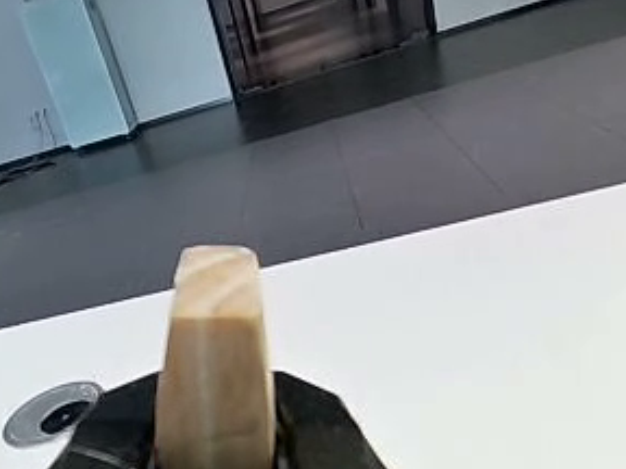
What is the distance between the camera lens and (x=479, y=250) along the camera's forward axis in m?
0.40

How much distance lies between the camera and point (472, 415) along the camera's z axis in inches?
10.22

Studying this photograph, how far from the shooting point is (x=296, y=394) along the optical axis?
8.1 centimetres

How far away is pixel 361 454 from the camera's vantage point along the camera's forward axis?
7.0 cm

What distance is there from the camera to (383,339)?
1.076 feet

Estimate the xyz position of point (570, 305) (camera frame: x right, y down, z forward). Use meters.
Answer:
(0.118, 0.034, 0.322)

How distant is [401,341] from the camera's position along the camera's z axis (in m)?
0.32

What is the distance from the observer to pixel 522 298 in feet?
1.11

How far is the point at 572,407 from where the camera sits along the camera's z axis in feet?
0.83

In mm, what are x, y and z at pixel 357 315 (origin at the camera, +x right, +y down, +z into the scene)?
(24, 44, 357)

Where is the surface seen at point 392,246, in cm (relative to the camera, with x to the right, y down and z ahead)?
(4.9, 0.9, 43.1)

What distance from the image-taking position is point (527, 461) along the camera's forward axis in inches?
9.05
